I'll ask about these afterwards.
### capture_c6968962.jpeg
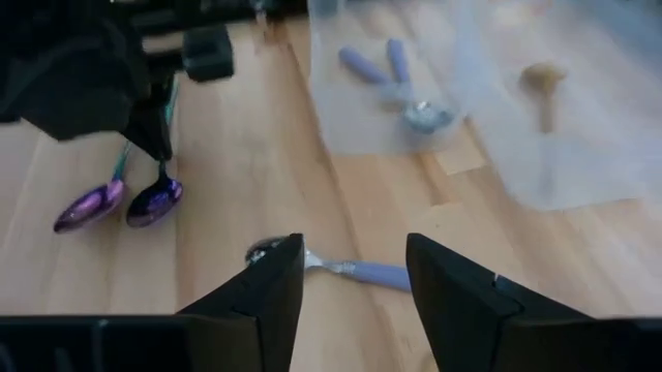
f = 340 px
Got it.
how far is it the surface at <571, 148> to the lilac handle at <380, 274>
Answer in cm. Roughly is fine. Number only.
23
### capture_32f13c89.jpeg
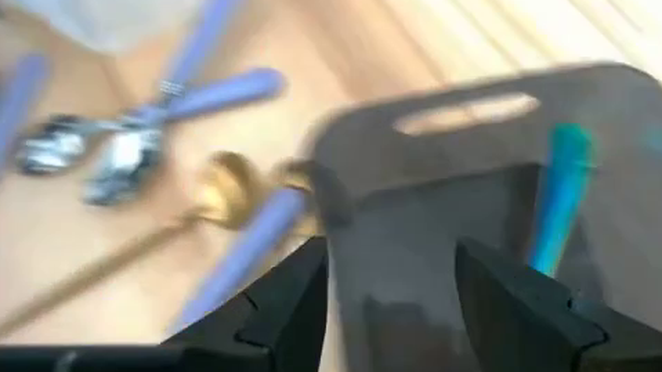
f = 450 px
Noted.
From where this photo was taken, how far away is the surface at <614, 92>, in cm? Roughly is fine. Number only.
25
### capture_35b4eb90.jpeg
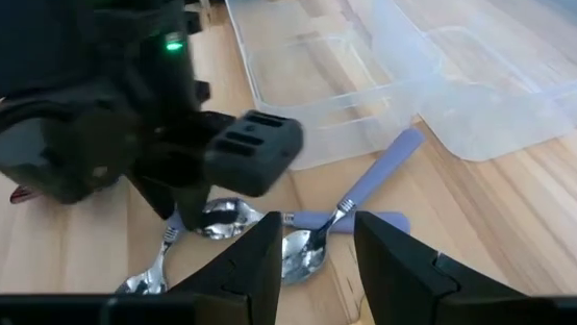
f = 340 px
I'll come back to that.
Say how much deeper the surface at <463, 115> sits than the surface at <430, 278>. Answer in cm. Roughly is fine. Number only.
20
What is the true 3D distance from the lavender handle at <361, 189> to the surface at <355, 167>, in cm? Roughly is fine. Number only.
3
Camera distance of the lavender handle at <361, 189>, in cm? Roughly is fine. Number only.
27
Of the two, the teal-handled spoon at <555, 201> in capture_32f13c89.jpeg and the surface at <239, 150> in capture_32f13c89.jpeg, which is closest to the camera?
teal-handled spoon at <555, 201> in capture_32f13c89.jpeg
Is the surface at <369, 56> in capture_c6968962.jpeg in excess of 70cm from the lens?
No.
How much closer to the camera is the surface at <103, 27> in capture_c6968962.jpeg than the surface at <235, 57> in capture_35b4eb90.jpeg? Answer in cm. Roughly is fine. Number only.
21
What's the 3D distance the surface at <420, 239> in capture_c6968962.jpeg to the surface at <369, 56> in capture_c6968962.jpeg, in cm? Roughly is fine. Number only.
35
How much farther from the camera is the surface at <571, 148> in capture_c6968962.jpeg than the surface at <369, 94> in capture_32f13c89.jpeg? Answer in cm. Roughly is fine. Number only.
4
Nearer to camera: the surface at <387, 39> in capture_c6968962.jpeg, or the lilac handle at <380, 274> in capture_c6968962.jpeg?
lilac handle at <380, 274> in capture_c6968962.jpeg
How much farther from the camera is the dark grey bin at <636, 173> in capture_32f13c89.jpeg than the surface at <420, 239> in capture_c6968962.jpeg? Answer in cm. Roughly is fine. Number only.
13
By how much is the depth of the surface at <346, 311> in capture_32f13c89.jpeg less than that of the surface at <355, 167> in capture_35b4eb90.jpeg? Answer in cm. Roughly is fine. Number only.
6
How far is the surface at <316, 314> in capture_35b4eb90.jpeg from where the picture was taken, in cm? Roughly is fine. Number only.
22
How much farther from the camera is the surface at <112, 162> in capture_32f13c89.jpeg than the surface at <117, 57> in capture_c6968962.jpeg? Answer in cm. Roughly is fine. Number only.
8
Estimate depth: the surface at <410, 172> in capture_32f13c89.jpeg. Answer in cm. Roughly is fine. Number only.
25
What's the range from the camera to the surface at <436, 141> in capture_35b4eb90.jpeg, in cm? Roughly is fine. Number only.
30
